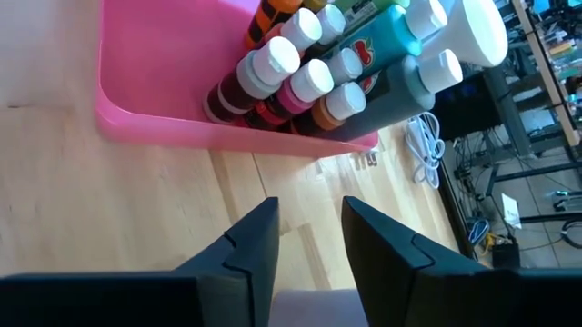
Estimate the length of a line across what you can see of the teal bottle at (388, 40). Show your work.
Actual span: about 4.1 cm
Opposite edges: (373, 19), (400, 58)
Apparent span = sqrt((400 - 373)^2 + (58 - 19)^2) = 47 px
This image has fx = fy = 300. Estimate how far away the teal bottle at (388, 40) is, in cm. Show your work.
Distance from the camera = focal length * actual span / apparent span = 300 * 4.1 / 47 = 26.2 cm
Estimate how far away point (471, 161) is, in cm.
289.6
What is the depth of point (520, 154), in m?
2.468
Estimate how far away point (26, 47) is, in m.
0.193
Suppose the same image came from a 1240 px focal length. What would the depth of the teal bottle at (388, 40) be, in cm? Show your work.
Distance from the camera = focal length * actual span / apparent span = 1240 * 4.1 / 47 = 108.2 cm
